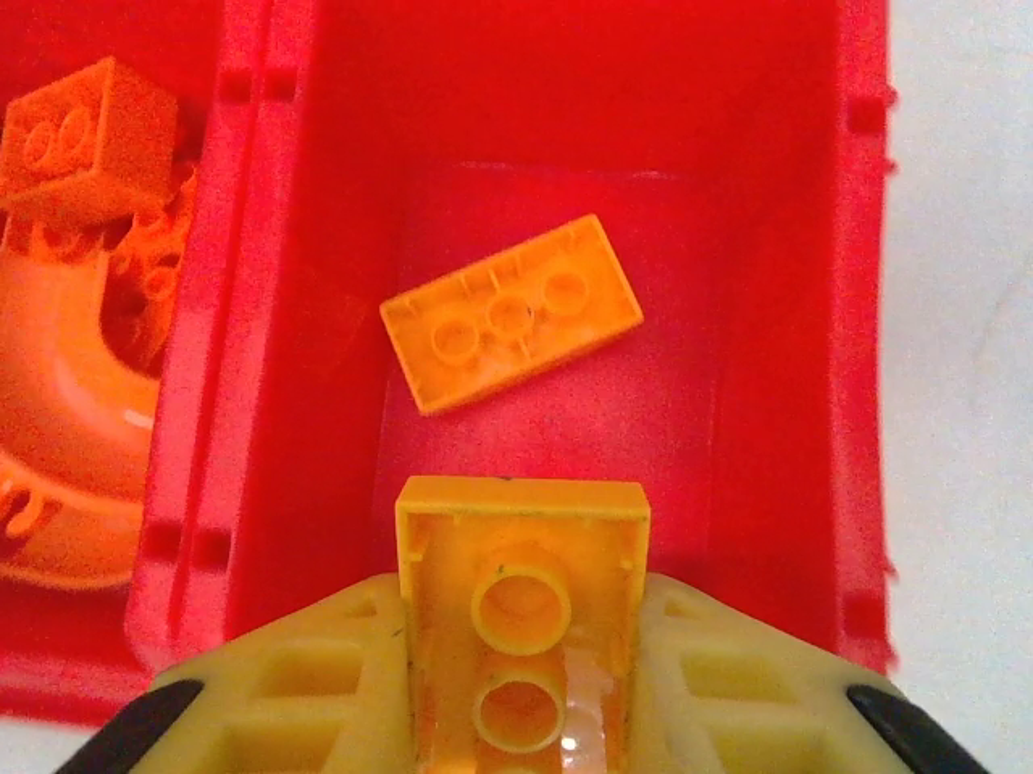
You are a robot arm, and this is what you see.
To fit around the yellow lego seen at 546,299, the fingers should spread 3.3 cm.
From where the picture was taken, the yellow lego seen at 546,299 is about 17.0 cm away.
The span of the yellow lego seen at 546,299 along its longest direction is 6.4 cm.
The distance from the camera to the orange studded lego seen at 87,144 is 16.1 cm.
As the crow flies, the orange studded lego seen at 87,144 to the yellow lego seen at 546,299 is 12.4 cm.
